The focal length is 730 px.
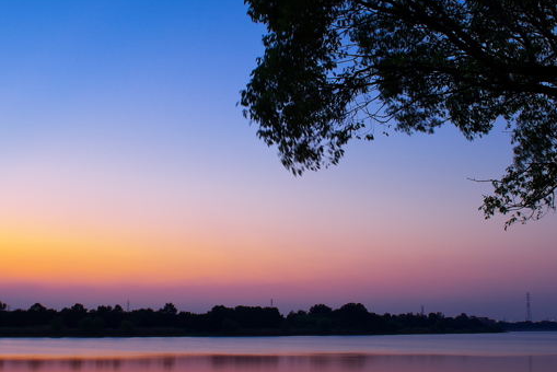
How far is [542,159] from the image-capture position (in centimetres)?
1158

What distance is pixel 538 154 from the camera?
1170cm

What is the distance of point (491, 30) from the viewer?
30.5 feet

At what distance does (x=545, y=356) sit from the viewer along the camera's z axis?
77098mm

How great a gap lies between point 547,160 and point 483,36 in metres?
3.14

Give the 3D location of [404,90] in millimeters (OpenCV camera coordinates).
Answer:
(1809, -1373, 10365)

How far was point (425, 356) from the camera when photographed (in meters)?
76.6

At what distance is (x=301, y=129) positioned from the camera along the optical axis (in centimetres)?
989

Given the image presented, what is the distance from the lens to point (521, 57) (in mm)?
9447

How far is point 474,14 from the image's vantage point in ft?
31.0

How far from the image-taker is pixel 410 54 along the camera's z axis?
9.65 meters

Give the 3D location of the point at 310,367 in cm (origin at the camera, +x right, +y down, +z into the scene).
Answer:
(251, 1420, 5682)

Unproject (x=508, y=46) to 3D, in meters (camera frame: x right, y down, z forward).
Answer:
(3.01, -1.82, 9.40)
